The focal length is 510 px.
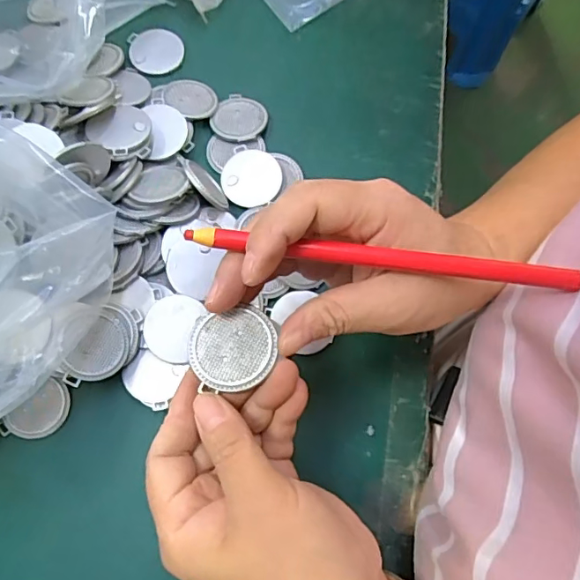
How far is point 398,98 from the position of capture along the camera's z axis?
0.40m

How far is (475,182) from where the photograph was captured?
126.4cm

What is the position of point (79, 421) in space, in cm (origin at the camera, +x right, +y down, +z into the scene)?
(-12.6, 7.9, 29.2)

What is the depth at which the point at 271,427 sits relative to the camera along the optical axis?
0.23 m

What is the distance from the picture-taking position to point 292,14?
418 mm

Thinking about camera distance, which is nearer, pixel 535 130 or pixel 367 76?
pixel 367 76

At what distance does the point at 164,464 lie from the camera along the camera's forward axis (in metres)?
0.21

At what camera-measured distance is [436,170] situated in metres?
0.38

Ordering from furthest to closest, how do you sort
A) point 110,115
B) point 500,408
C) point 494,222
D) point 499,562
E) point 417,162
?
1. point 417,162
2. point 110,115
3. point 494,222
4. point 500,408
5. point 499,562

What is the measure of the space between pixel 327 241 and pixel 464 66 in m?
1.22

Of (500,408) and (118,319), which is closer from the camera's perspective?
(500,408)

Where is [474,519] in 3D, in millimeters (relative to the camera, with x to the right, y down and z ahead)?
(73, 93, 211)

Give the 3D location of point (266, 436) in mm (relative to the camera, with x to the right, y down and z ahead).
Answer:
(-11, 68, 235)

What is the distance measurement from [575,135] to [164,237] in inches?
9.58

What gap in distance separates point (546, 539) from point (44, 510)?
24.8 cm

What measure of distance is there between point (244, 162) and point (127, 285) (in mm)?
118

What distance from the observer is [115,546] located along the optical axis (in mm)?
276

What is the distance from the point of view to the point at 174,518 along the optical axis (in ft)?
0.64

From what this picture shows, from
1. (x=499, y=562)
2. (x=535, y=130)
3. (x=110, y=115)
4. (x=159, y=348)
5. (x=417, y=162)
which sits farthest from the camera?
(x=535, y=130)

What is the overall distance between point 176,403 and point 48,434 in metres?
0.12

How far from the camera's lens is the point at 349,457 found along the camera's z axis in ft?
1.00

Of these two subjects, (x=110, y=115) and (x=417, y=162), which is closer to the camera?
(x=110, y=115)

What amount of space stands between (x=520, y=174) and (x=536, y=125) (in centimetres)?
115.1
